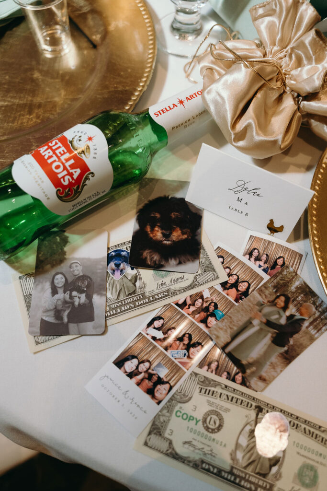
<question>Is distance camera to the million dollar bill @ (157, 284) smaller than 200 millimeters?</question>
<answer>No.</answer>
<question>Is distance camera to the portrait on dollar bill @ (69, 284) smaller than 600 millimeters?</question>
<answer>Yes.</answer>
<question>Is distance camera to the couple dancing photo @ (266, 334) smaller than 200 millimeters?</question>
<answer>No.</answer>
